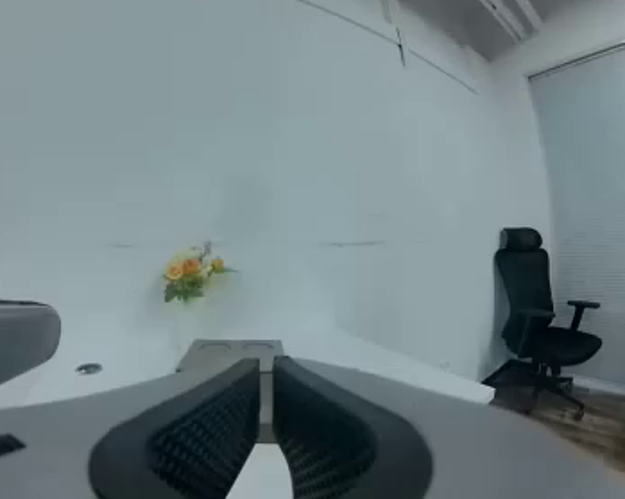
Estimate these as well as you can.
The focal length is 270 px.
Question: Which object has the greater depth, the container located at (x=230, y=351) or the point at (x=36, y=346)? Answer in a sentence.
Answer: Between the point at (x=36, y=346) and the container located at (x=230, y=351), the one that lies farther from the camera is the container located at (x=230, y=351).

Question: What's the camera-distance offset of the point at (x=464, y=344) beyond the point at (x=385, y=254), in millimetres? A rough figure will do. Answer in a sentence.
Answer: The additional distance from the camera to the point at (x=464, y=344), beyond the point at (x=385, y=254), is 404 mm.

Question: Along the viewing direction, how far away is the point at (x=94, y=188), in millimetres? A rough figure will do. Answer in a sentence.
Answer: Along the camera's viewing axis, the point at (x=94, y=188) is 565 mm out.

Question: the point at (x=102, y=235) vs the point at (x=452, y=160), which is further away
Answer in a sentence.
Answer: Comparing the point at (x=452, y=160) and the point at (x=102, y=235), the more distant object is the point at (x=452, y=160).

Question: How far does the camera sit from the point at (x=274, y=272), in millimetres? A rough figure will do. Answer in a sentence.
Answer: From the lens, the point at (x=274, y=272) is about 867 mm away.

